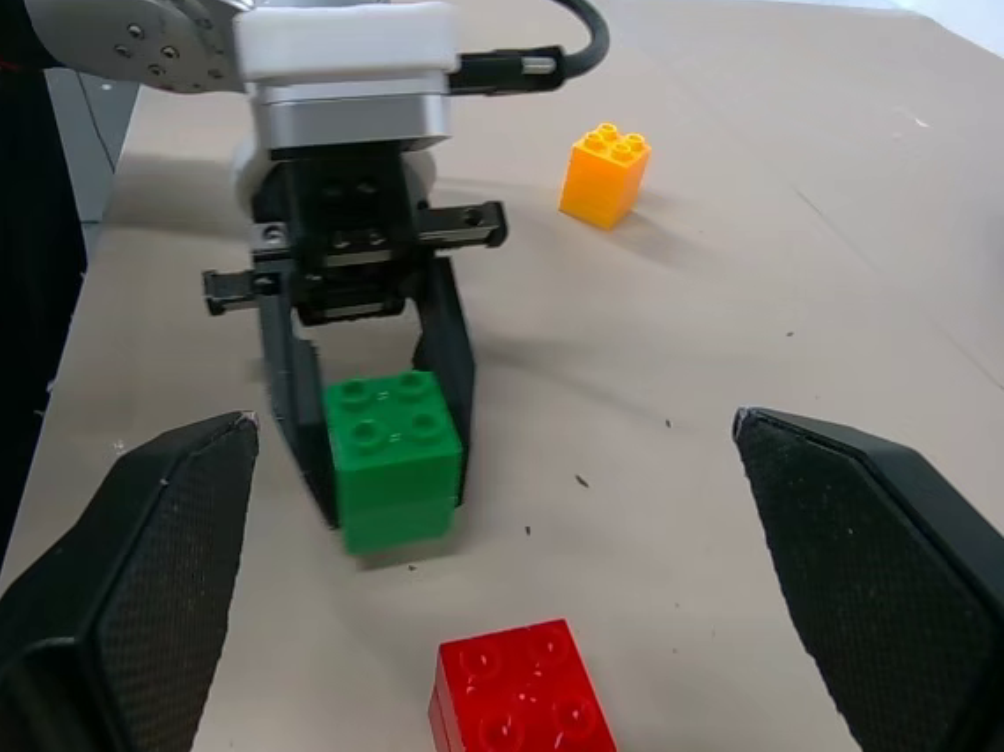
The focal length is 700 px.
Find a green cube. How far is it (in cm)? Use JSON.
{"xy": [395, 444], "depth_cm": 17.3}
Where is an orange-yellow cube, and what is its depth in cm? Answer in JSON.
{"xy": [606, 159], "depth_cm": 32.4}
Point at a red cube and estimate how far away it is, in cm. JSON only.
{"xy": [516, 714], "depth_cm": 14.1}
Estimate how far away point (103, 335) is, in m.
0.259
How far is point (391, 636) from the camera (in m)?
0.185
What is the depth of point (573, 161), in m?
0.333
